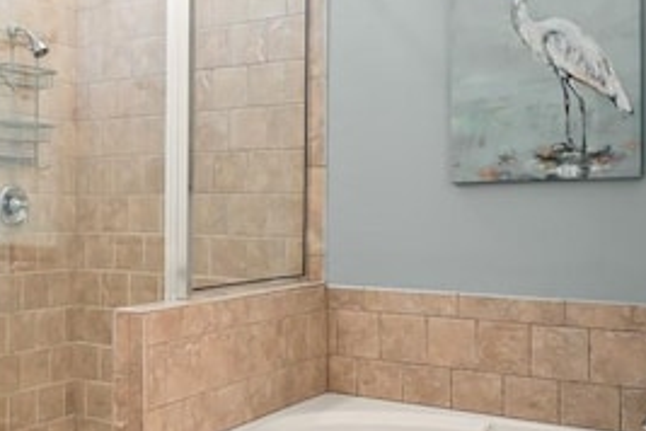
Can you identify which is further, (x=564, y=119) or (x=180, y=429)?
(x=564, y=119)

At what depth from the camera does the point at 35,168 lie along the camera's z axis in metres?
3.15

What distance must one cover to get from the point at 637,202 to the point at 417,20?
37.3 inches

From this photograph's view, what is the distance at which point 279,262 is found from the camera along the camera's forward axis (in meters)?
3.16

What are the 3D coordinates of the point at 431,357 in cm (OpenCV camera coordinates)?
(36, 50, 313)

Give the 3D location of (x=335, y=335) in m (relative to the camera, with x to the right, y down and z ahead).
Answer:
(0.03, 0.45, 3.28)

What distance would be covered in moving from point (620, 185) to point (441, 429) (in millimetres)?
953

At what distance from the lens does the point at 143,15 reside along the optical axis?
299cm

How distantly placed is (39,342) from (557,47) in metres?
2.12

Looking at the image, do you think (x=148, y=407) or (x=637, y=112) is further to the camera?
(x=637, y=112)

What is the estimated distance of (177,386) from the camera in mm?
2437

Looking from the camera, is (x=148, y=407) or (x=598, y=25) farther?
(x=598, y=25)

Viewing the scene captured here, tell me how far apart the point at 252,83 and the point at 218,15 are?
0.28 metres

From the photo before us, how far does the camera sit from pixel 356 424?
9.63 ft

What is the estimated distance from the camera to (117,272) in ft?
10.3

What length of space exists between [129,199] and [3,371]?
84 cm

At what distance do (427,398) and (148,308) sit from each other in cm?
119

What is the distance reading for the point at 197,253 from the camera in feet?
9.01

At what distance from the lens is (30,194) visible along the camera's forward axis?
10.3 ft

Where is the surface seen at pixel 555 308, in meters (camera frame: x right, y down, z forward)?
(0.73, 0.30, 2.96)

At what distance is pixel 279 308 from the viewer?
2961 millimetres
